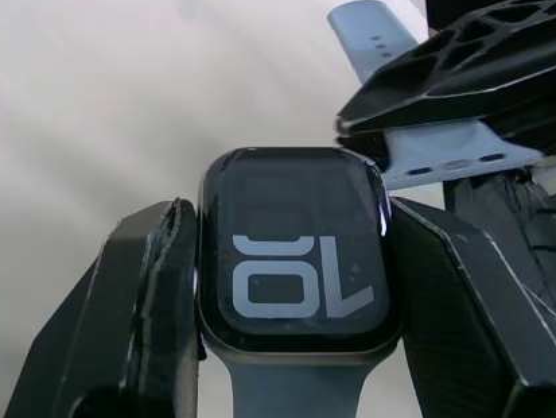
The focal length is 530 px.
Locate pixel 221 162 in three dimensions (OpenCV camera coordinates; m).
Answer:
(-0.011, -0.009, 0.100)

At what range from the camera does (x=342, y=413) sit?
0.09 metres

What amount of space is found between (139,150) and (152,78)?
0.04 metres

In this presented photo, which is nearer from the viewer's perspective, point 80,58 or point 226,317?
point 226,317

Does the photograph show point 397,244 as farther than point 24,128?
No

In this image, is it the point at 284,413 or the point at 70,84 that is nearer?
the point at 284,413

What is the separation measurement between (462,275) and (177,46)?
19.0 cm

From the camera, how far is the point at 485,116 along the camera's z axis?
4.20 inches

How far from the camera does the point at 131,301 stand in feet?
0.21

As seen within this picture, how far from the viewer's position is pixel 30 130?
16.1cm

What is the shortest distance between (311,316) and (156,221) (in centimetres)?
2.9

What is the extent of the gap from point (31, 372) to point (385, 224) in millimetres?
60

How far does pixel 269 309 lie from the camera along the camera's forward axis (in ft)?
0.28

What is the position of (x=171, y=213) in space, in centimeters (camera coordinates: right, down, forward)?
(-1.9, 0.1, 9.3)

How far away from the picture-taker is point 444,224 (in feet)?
0.27

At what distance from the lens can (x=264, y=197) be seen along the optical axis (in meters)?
0.10

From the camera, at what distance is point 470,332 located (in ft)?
0.21

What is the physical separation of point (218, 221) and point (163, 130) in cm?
11.8

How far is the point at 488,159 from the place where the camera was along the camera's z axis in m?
0.12

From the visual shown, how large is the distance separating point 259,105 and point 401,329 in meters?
0.18

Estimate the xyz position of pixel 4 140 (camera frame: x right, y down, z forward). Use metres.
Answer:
(-0.083, -0.021, 0.154)
